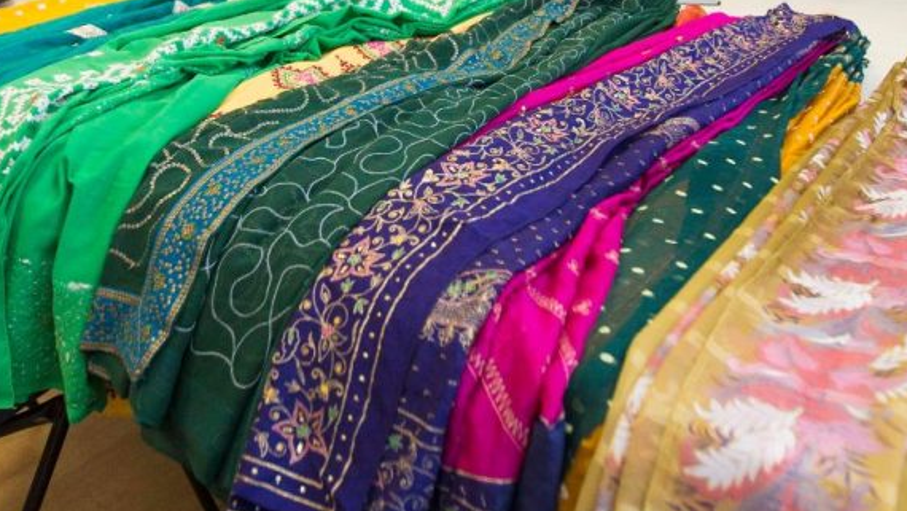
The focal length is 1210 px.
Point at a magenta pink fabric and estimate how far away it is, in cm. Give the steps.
Position in the image: (557, 320)
Edges: (446, 467), (828, 43)
Apparent size = √((828 − 446)² + (467 − 43)²) = 571 px
Actual size ≈ 60.1 cm
Distance = focal length × actual size / apparent size = 1210 × 60.1 / 571 = 127.4 cm
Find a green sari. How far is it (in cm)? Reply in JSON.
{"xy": [83, 169], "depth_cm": 161.0}
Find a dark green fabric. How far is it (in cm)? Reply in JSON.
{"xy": [352, 187], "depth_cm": 148.9}
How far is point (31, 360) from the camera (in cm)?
168.6
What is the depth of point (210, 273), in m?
1.470
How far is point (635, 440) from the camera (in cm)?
119.7
